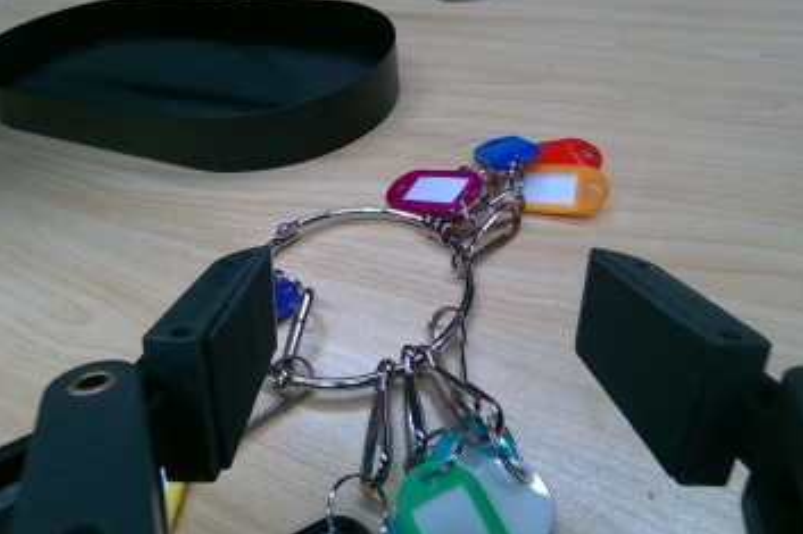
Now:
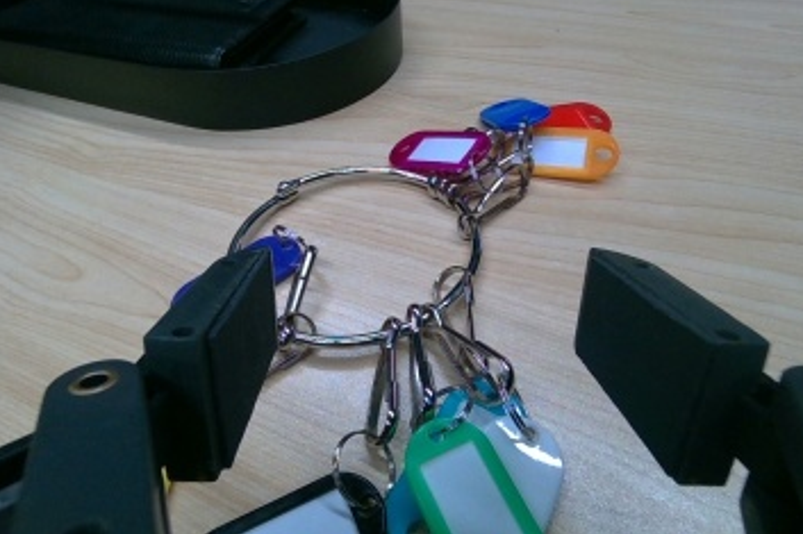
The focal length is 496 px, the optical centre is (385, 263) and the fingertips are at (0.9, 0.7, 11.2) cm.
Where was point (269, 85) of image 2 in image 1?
[270, 128]
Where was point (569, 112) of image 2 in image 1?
[560, 148]
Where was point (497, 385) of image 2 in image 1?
[486, 427]
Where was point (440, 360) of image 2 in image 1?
[433, 400]
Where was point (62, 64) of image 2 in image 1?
[73, 112]
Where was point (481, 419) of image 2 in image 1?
[472, 460]
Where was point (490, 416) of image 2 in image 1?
[481, 458]
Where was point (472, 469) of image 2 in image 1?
[462, 512]
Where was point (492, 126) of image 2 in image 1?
[485, 164]
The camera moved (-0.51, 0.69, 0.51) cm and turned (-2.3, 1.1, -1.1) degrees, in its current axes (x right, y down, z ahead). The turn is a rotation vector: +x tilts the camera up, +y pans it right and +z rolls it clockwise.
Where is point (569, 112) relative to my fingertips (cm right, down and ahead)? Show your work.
Match in image 1: (560, 148)
Lens distortion: small
Without the rotation = (560, 148) rotated by (2.3, -1.1, 1.1) degrees = (553, 131)
Disparity in y = 131 - 112 = 19 px
Pixels from centre = 131 - 263 = -132 px
Depth = (focal length * move down - pixels from centre * move ahead) / disparity = (496 * 0.69 - (-132) * 0.51) / 19 = (342.24 - (-67.32)) / 19 = 409.56 / 19 = 21.6 cm
Right of the camera = (x - centre x) * depth / focal length = (569 - 385) * 21.6 / 496 = 8.0 cm
Down from the camera = (y - centre y) * depth / focal length = (112 - 263) * 21.6 / 496 = -6.6 cm
From the fingertips = (right, down, depth) - fingertips = (8.0, -6.6, 21.6) - (0.9, 0.7, 11.2) = (7.1, -7.3, 10.4) cm
Between the fingers? no
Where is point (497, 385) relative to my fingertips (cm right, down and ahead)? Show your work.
Match in image 1: (486, 427)
Lens distortion: small
Without the rotation = (486, 427) rotated by (2.3, -1.1, 1.1) degrees = (472, 406)
Disparity in x = 472 - 497 = -25 px
Pixels from centre = 472 - 385 = 87 px
Depth = (focal length * move right - pixels from centre * move ahead) / disparity = (496 * (-0.51) - 87 * 0.51) / (-25) = (-252.96 - 44.37) / (-25) = -297.33 / (-25) = 11.9 cm
Right of the camera = (x - centre x) * depth / focal length = (497 - 385) * 11.9 / 496 = 2.7 cm
Down from the camera = (y - centre y) * depth / focal length = (385 - 263) * 11.9 / 496 = 2.9 cm
From the fingertips = (right, down, depth) - fingertips = (2.7, 2.9, 11.9) - (0.9, 0.7, 11.2) = (1.8, 2.2, 0.7) cm
Between the fingers? no
